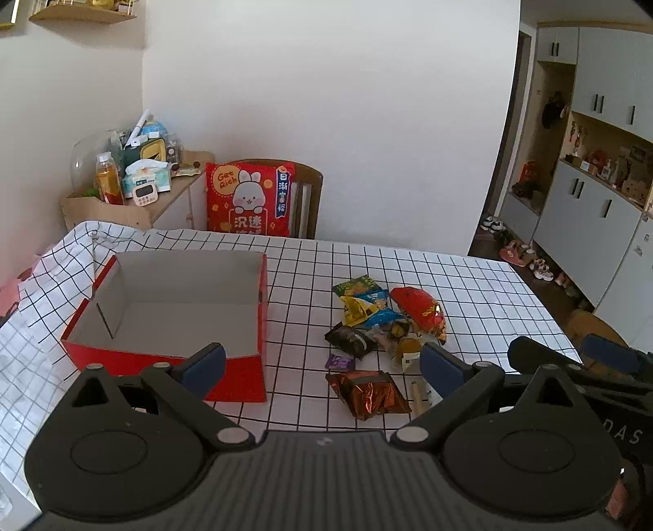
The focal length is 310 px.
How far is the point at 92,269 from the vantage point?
53.3 cm

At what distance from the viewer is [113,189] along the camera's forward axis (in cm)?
67.4

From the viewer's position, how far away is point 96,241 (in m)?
0.584

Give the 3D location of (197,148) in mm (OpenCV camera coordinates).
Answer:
(-540, -533, 1153)

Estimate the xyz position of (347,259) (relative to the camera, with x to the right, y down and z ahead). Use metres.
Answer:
(0.052, -0.030, 0.679)

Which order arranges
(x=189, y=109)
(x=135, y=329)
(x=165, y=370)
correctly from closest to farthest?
(x=165, y=370), (x=135, y=329), (x=189, y=109)

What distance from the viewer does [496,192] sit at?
8.981 feet

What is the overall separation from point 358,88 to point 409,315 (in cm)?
96.6

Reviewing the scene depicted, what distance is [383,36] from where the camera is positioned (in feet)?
2.959

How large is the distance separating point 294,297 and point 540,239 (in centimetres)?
253.6

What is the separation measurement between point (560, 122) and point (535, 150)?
1.500 ft

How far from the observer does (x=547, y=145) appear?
7.268 feet

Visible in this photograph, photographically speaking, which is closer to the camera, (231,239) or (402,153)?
(231,239)

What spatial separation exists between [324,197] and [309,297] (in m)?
0.826

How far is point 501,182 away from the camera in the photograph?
2.651 meters

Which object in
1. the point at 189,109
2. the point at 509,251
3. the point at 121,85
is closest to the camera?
the point at 121,85

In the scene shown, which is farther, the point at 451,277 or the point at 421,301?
the point at 451,277

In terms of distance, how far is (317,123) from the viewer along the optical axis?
111.9cm

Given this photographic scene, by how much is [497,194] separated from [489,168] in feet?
6.161

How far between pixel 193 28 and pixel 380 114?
859mm

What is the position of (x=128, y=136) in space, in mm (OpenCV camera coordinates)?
(-734, -513, 893)

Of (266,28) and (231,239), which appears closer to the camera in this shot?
(231,239)

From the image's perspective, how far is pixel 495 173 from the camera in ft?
8.833
